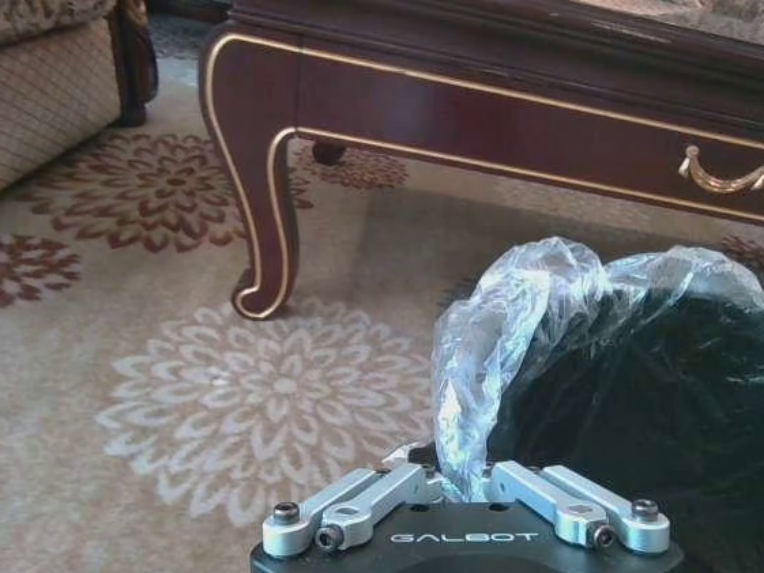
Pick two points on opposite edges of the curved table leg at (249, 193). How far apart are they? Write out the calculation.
Real size ≈ 40.7 cm
Edge pixels: (248, 35), (251, 317)
Size in pixels = √((251 - 248)² + (317 - 35)²) = 282 px
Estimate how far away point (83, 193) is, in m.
1.075
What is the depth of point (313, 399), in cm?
75.5
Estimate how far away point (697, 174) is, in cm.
71.2
